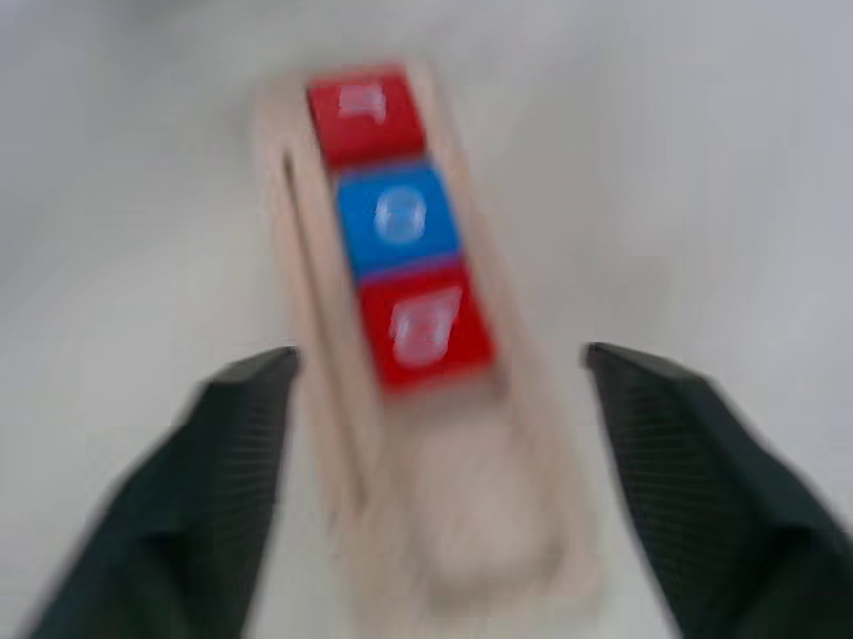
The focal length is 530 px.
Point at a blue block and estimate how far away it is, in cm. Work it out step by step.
Pixel: (397, 225)
Edges: (343, 229), (448, 202)
Size in pixels = √((448 - 343)² + (229 - 202)²) = 108 px
Physical size ≈ 2.9 cm
Depth = focal length · physical size / size in pixels = 530 · 2.9 / 108 = 14.2 cm
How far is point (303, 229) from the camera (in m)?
0.146
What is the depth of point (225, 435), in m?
0.068
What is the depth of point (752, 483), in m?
0.061
